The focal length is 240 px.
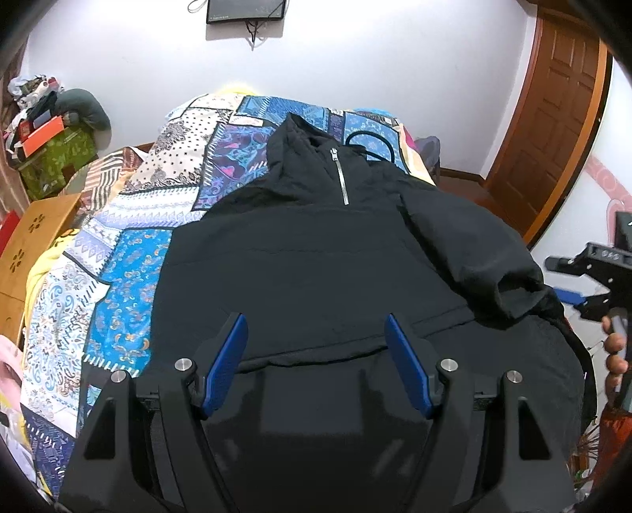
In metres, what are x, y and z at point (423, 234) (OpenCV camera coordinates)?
(0.126, -0.024, 0.266)

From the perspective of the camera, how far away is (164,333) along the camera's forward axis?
212 millimetres

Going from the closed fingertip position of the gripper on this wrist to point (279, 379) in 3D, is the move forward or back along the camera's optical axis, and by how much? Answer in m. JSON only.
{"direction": "forward", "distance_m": 0.043}

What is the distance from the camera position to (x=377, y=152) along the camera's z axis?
2.091ft

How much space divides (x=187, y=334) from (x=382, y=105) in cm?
161.3

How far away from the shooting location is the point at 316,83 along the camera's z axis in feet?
3.780

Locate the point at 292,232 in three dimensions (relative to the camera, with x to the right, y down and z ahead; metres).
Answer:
(-0.028, -0.026, 0.284)

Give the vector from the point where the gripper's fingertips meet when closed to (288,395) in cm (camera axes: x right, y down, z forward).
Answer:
(-2.2, 7.4, 3.4)

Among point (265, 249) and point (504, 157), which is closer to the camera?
point (265, 249)

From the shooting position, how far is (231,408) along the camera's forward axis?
15.7 cm

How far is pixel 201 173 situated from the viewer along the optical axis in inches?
16.98

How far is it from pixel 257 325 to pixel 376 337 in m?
0.106

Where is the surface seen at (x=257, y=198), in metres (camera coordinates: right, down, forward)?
(-0.080, -0.077, 0.316)

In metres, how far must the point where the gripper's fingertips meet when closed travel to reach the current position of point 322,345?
0.074

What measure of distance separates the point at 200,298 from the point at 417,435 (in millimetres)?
239

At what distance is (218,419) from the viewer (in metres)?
0.150

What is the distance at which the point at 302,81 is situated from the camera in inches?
44.22

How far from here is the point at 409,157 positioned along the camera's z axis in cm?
69.0

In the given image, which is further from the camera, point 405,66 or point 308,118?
point 405,66

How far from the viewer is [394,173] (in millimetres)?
349

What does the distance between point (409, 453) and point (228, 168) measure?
1.667ft

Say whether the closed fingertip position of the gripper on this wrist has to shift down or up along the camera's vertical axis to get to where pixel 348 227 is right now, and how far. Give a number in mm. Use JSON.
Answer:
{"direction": "up", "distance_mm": 67}

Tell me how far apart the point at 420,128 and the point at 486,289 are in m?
1.701

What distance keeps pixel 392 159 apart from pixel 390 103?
3.259 feet

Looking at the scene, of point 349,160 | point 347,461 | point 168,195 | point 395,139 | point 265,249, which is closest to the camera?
point 347,461

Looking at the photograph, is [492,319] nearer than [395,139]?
Yes

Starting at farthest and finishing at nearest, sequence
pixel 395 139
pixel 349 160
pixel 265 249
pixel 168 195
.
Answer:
pixel 395 139 → pixel 168 195 → pixel 349 160 → pixel 265 249
